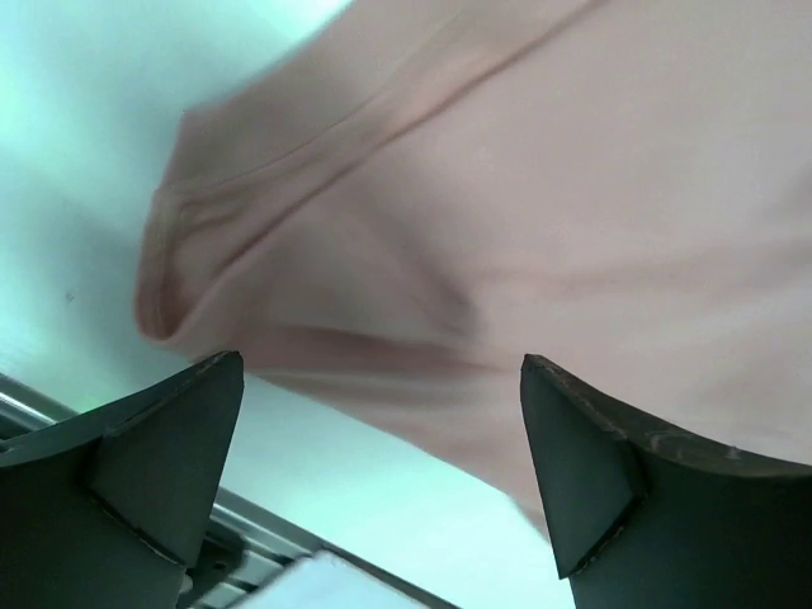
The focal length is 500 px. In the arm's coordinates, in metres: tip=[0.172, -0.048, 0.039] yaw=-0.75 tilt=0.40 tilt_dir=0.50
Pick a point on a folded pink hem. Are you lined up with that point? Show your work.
Folded pink hem: pixel (419, 242)
Going straight down, the gripper lands at: (369, 304)
Offset right in the image ~ 0.018 m
Offset up in the image ~ 0.023 m
Image right, in the arm's axes = (cos(yaw), sin(yaw)) = (cos(-0.75), sin(-0.75)) = (0.732, -0.682)
Image up, in the arm's axes = (-sin(yaw), cos(yaw)) = (0.682, 0.732)
Move = offset right * image right + offset up * image up = 0.018 * (0.732, -0.682) + 0.023 * (0.682, 0.732) = (0.029, 0.005) m
Target = tip + move = (0.172, -0.048) + (0.029, 0.005) = (0.201, -0.043) m
Distance to move = sqrt(0.029**2 + 0.005**2) = 0.029 m
Lined up (within 0.02 m)? 0.029 >= 0.02, so no
